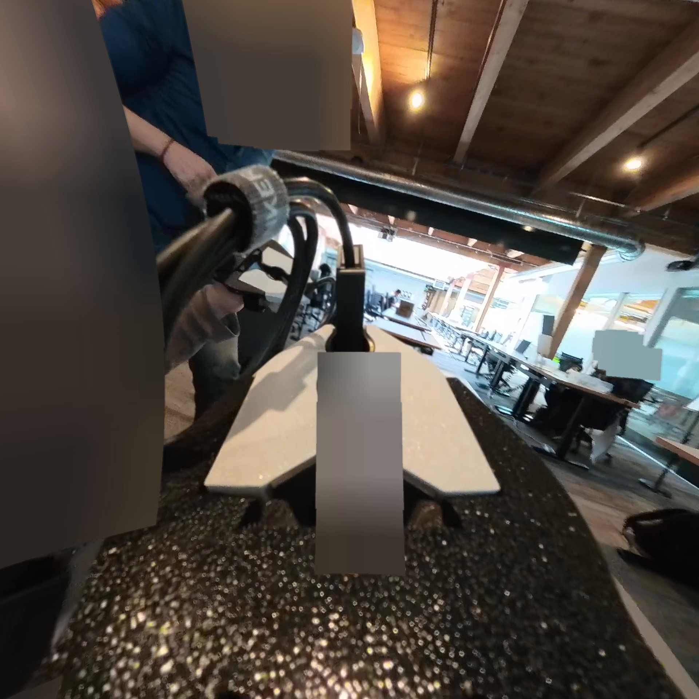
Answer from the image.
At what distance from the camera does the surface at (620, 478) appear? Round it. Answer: About 3.0 m
